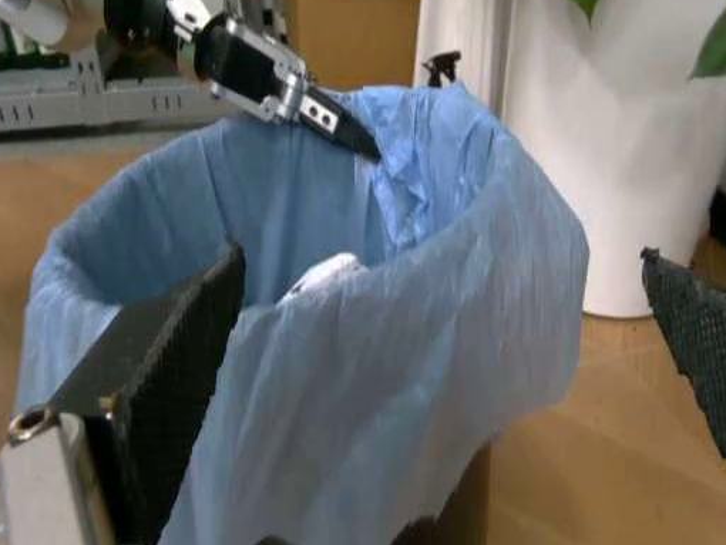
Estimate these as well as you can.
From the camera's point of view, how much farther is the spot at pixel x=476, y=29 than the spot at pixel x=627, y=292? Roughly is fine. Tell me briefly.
That's about 27 cm.
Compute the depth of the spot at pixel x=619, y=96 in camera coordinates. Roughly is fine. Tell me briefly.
About 60 cm.
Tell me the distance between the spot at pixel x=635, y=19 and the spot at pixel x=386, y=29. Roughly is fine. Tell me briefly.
About 73 cm.
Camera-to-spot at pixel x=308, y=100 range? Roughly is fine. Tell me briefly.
Estimated at 34 cm.
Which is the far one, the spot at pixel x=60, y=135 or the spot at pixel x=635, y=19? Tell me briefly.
The spot at pixel x=60, y=135, I'd say.
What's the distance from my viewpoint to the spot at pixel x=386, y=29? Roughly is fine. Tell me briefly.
I'd say 118 cm.
